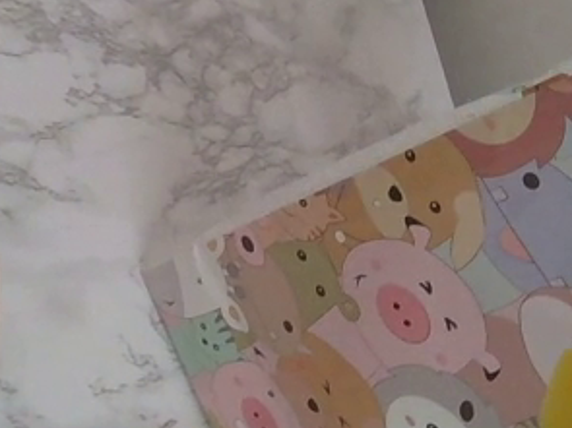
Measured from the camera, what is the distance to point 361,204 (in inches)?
12.92

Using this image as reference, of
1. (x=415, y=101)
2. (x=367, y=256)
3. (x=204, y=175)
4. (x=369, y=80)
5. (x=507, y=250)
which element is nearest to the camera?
(x=507, y=250)

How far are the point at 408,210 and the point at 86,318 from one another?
185 mm

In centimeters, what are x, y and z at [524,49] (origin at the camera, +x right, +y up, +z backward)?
(23.4, 16.5, -78.8)

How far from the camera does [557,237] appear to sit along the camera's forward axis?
0.288 meters

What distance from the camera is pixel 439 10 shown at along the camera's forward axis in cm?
84.1

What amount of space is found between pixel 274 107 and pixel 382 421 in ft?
0.880

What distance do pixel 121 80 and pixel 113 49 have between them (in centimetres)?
2.1

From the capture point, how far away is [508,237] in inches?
11.73

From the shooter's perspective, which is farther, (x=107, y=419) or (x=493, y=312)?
(x=107, y=419)

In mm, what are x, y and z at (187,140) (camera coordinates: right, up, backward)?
(-64, 47, -485)

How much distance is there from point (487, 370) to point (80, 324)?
201mm

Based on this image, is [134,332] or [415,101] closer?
[134,332]

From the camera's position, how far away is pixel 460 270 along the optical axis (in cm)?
31.2

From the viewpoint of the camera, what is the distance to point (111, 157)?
437 millimetres

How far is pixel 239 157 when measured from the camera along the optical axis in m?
0.517

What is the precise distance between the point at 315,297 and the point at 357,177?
0.066 metres

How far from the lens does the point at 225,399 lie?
42.4cm

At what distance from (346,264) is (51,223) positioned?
6.33 inches

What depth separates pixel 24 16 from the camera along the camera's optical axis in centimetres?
41.3

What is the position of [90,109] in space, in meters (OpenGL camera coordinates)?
(-0.115, 0.061, -0.433)

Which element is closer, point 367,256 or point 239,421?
point 367,256

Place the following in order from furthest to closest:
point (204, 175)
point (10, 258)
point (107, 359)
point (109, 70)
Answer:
1. point (204, 175)
2. point (109, 70)
3. point (107, 359)
4. point (10, 258)
